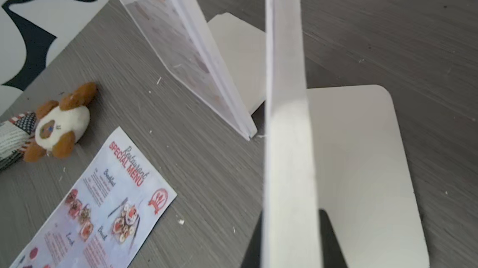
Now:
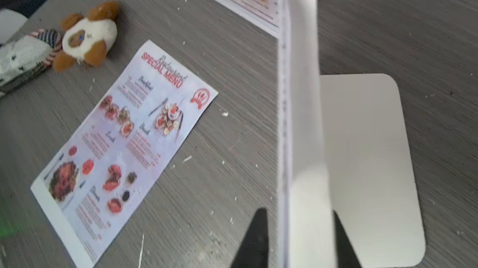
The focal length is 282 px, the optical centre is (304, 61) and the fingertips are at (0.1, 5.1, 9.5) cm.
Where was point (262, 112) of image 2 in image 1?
[218, 224]
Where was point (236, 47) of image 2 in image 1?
[199, 140]
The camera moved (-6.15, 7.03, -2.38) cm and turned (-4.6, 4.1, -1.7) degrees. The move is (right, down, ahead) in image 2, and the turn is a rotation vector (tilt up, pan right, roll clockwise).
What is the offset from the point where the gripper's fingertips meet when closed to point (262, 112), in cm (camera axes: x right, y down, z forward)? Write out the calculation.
In image 1: (218, 224)
Lens distortion: small, but non-square pixels can throw off triangulation
Depth: about 29.8 cm
Right of the camera: about -4.4 cm
Down from the camera: about 5.1 cm
From the fingertips = (right, down, depth) - fingertips = (-4.4, 5.1, 29.8) - (0.1, 5.1, 9.5) = (-4.5, 0.0, 20.3) cm
Would closing now pinch that exact spot? no
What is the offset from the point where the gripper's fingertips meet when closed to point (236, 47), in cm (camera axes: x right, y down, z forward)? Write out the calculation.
In image 1: (199, 140)
Lens distortion: small, but non-square pixels can throw off triangulation
Depth: about 34.1 cm
Right of the camera = (x - centre x) * depth / focal length = (236 - 304) * 34.1 / 282 = -8.2 cm
Down from the camera = (y - centre y) * depth / focal length = (47 - 61) * 34.1 / 282 = -1.7 cm
From the fingertips = (right, down, depth) - fingertips = (-8.2, -1.7, 34.1) - (0.1, 5.1, 9.5) = (-8.3, -6.8, 24.6) cm
Would closing now pinch that exact spot? no
